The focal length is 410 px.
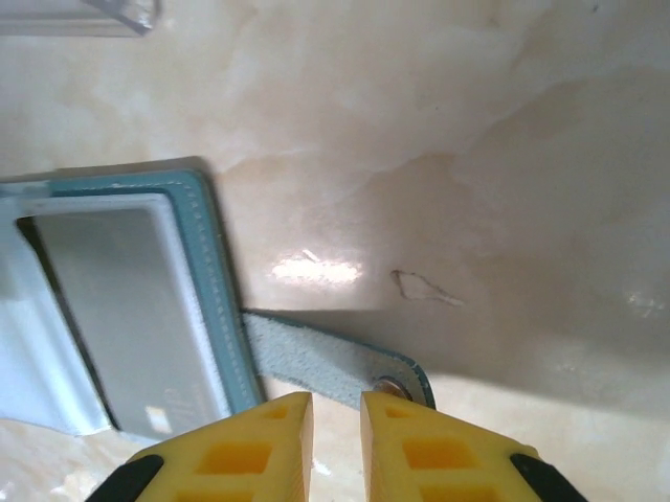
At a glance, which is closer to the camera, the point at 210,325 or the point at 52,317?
the point at 210,325

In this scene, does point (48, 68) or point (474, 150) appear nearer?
point (474, 150)

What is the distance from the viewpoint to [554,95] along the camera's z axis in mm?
69

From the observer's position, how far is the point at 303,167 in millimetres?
92

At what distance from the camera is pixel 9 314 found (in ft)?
0.458

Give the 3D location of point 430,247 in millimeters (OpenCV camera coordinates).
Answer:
(21, -2, 89)

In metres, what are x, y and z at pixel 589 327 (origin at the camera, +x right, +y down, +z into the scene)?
(0.052, 0.015, 0.083)

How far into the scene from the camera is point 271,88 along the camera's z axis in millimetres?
88

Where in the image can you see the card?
(126, 303)

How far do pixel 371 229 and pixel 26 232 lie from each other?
0.348 ft

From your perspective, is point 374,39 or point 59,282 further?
point 59,282

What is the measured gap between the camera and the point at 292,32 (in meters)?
0.081

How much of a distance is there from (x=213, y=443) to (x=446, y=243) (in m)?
0.059

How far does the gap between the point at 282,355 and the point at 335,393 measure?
0.060ft

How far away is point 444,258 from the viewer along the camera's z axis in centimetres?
8.9

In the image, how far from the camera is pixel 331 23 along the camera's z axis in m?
0.078

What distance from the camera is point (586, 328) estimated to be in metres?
0.084

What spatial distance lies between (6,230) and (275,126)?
96 millimetres
